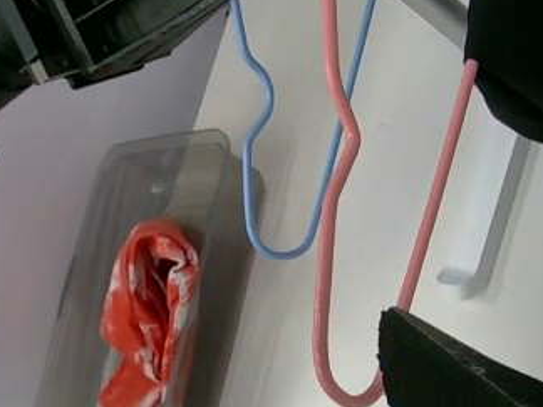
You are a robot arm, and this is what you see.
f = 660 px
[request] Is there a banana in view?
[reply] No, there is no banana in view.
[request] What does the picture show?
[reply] A clear plastic bin holding a crumpled cloth sits on a pale surface beside bent pink and blue wire-like pieces, with black gripper parts at the edges.
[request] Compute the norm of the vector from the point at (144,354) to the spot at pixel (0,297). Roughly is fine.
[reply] 10 inches
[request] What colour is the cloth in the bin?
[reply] Red-orange with white patches
